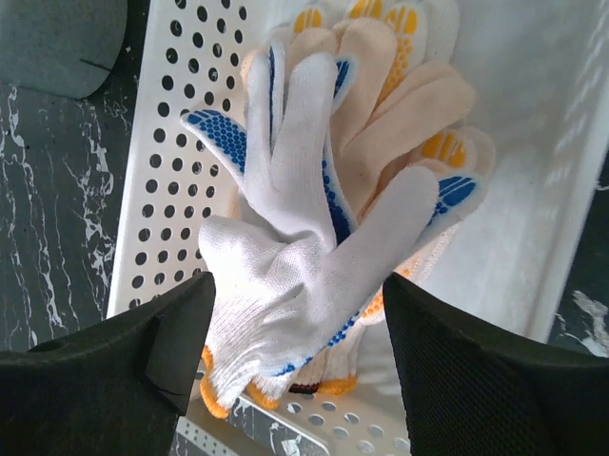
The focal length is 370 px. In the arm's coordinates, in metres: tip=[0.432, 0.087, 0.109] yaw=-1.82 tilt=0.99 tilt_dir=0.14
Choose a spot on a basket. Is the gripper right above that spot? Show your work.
Basket: at (534, 57)
Where the gripper would land: (315, 278)
Offset right in the picture ~ 0.083 m
Offset up in the picture ~ 0.106 m
Picture right, in the arm's axes = (cos(yaw), sin(yaw)) = (cos(-1.82), sin(-1.82)) = (-0.247, -0.969)
Picture up, in the arm's axes = (-sin(yaw), cos(yaw)) = (0.969, -0.247)
Move = offset right * picture right + offset up * picture up = 0.083 * (-0.247, -0.969) + 0.106 * (0.969, -0.247) = (0.082, -0.107) m
New position = tip + move = (0.432, 0.087) + (0.082, -0.107) = (0.514, -0.020) m
Length of the move = sqrt(0.082**2 + (-0.107)**2) = 0.135 m
Lined up (within 0.02 m)? 0.135 >= 0.02, so no
